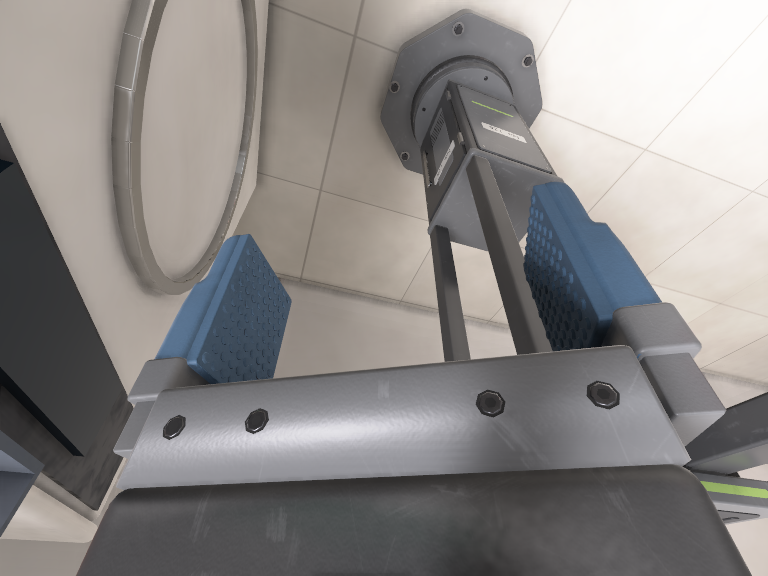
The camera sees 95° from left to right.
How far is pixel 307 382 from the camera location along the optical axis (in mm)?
71

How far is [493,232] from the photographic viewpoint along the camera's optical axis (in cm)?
41.3

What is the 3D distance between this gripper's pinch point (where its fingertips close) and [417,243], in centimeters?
114.0

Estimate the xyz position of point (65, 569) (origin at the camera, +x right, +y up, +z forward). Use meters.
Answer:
(-0.653, -0.577, 0.726)

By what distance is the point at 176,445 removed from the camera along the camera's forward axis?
0.221 ft

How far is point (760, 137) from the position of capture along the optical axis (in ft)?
3.157

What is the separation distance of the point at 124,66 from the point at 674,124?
1205 millimetres

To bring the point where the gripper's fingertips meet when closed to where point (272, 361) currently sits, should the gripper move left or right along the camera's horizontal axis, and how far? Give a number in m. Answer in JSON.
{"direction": "left", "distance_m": 0.043}

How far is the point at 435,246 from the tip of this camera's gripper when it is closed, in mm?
475

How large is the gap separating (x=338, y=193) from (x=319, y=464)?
1107 millimetres

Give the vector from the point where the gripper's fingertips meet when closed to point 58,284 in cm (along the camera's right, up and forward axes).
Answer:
(-26.2, -1.1, 15.1)

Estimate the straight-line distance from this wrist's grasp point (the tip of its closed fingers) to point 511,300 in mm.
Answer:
250

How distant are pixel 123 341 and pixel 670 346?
1.795ft

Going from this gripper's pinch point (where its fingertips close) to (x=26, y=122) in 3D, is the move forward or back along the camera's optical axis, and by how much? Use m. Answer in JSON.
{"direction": "forward", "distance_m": 0.107}

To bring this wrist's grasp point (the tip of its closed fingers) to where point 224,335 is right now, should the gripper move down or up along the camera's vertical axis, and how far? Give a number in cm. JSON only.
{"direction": "down", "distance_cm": 2.7}

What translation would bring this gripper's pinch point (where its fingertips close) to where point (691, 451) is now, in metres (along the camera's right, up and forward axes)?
(0.214, -0.129, 0.120)

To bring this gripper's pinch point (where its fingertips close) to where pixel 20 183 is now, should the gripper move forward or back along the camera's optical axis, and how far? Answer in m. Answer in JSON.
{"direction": "forward", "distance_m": 0.094}

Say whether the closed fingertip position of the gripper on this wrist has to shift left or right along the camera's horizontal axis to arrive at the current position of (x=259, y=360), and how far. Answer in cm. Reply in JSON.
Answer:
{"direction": "left", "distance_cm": 4.5}

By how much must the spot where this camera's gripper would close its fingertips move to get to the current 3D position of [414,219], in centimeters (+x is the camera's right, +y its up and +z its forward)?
(9.8, 21.5, 104.8)

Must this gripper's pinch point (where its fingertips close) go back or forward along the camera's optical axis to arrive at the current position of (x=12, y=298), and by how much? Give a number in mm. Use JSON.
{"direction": "forward", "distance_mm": 109}
